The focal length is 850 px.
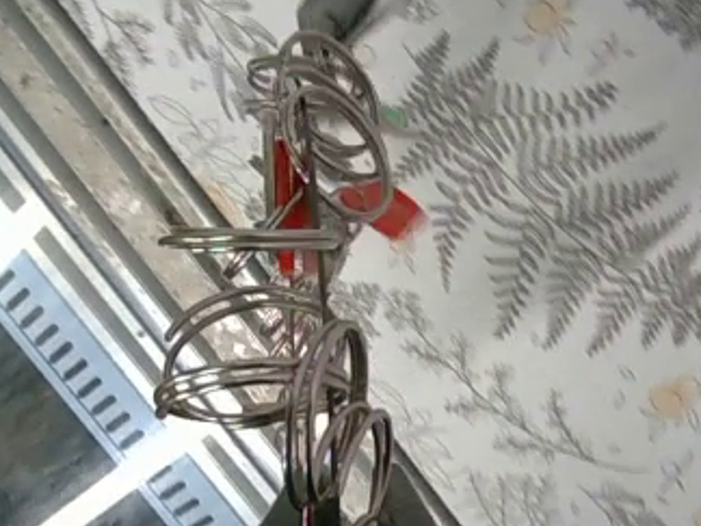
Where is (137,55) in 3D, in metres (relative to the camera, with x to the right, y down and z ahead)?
(-0.088, -0.085, 0.362)

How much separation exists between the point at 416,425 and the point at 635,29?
180 millimetres

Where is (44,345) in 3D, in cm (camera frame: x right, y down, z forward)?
(-15.2, 4.1, 41.7)

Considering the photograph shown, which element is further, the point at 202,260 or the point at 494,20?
the point at 202,260

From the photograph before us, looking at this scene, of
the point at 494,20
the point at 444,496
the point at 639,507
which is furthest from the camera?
the point at 444,496

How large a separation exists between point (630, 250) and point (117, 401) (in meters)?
0.250

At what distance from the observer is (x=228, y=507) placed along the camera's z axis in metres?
0.411

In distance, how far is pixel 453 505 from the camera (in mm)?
375

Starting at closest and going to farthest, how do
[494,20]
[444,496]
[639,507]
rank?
[494,20], [639,507], [444,496]

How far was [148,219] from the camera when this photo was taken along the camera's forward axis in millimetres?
381

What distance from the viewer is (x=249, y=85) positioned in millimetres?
351

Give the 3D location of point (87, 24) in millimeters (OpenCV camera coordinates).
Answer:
(-109, -98, 365)

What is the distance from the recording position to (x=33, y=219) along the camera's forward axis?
0.399 metres

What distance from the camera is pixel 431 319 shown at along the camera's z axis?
35.4 cm

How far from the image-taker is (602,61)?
0.310 m

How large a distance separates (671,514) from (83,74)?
0.311 meters

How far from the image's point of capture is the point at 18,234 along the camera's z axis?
1.325ft

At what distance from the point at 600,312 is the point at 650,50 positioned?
0.321 ft

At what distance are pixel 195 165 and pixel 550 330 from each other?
0.164m

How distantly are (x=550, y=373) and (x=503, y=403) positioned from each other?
0.081 feet

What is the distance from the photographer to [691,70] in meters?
0.302

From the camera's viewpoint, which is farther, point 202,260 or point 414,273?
point 202,260

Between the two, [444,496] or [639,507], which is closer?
[639,507]
